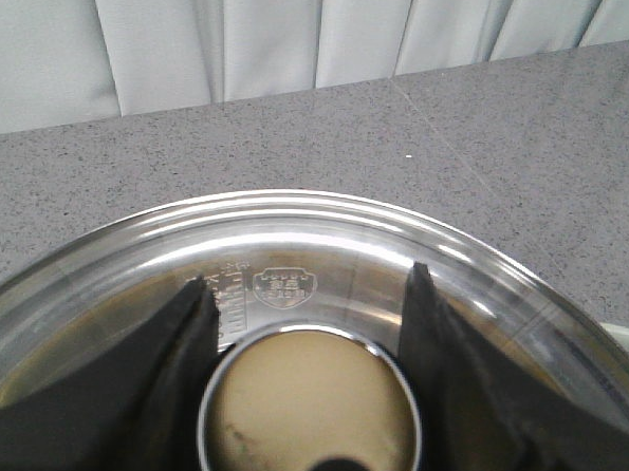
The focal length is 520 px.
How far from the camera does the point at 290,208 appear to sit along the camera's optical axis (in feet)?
0.714

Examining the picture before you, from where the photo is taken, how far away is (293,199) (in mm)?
219

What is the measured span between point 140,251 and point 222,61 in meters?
0.318

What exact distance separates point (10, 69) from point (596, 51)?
637 millimetres

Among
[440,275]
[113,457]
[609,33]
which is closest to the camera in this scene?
[113,457]

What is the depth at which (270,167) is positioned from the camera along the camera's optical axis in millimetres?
437

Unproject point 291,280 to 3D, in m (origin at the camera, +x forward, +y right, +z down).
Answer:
(0.217, -0.010, 0.019)

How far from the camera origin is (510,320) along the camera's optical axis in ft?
0.630

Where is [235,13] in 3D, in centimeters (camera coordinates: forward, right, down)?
(43.3, -6.7, -18.9)

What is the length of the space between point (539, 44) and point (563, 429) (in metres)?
0.640

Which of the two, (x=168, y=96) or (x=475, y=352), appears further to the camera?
(x=168, y=96)

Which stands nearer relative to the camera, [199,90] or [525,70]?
[199,90]

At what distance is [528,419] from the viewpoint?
0.073 m

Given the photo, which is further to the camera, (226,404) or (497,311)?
(497,311)

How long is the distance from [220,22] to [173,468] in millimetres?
420

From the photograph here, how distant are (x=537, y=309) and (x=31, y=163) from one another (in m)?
0.388

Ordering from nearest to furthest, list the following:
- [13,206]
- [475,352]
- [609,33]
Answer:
[475,352] → [13,206] → [609,33]

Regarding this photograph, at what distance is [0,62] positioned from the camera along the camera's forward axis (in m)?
0.390

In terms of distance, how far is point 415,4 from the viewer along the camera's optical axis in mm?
498

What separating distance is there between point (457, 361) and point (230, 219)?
5.35 inches

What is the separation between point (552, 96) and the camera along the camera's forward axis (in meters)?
0.551

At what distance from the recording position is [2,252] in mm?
355

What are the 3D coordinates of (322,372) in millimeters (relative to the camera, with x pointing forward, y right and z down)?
(100, 2, 26)
